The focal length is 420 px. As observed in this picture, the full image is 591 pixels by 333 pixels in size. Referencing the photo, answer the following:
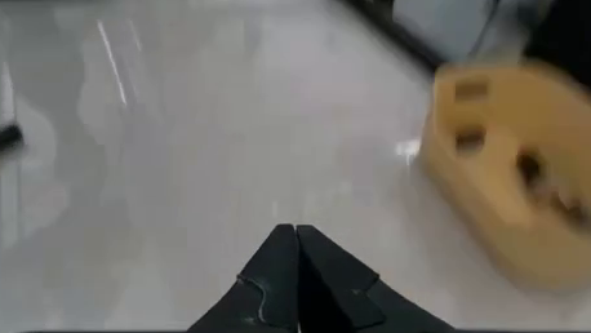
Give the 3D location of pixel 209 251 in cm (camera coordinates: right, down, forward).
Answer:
(-5.3, 5.2, 25.1)

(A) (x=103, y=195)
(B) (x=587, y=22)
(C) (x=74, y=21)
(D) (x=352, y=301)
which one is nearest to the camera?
(D) (x=352, y=301)

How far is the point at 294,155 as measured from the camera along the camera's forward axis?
322 mm

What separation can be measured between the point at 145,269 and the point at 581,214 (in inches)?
11.36

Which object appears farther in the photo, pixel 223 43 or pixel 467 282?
pixel 223 43

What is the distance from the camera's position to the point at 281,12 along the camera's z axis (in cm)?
49.1

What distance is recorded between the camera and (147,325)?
0.213m

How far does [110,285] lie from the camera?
0.737 ft

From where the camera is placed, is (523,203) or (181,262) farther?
(523,203)

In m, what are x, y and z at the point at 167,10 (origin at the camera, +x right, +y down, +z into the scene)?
(-0.146, -0.176, 0.462)

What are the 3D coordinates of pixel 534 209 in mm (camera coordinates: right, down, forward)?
(167, 31, 312)

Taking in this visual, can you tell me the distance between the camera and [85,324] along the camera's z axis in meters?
0.208

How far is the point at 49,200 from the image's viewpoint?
10.17 inches

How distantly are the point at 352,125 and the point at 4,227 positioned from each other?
0.264 metres

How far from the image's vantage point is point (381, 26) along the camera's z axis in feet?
1.575

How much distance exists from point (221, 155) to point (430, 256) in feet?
0.520

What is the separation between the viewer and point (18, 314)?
0.205m

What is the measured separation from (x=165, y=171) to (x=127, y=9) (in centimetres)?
26.1

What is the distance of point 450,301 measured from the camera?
0.252 metres

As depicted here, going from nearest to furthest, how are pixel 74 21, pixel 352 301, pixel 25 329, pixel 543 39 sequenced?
pixel 352 301 → pixel 25 329 → pixel 74 21 → pixel 543 39

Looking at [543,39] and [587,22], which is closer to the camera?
[587,22]

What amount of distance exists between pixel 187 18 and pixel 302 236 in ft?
1.368

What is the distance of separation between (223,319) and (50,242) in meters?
0.226
